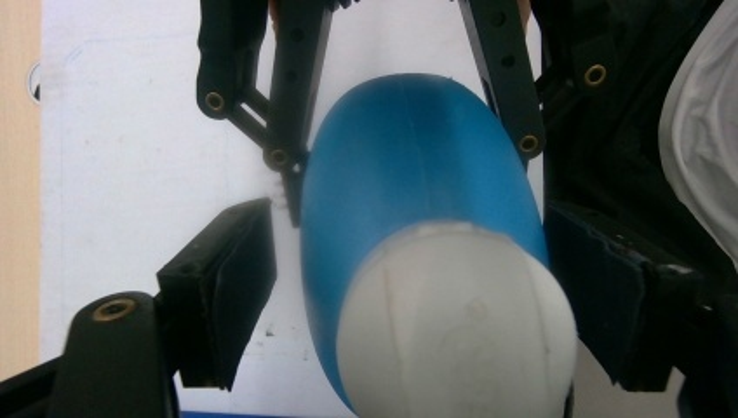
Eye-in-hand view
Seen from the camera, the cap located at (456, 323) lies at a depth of 0.04 m.
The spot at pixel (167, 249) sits 0.38 m from the camera.
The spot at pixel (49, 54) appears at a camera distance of 0.39 m.
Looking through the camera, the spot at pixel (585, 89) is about 0.08 m away.
